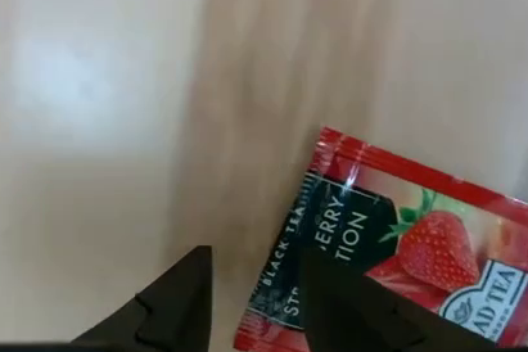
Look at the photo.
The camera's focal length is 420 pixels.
<question>In tool terms, how much left/right and up/down until the tool tip points at the red strawberry sachet? In inches, please. Just the number. Use signs: + is right and up.</question>
<answer>2.2, 0.2</answer>
<question>The red strawberry sachet — depth? In inches, please. Just the number.</question>
<answer>4.3</answer>
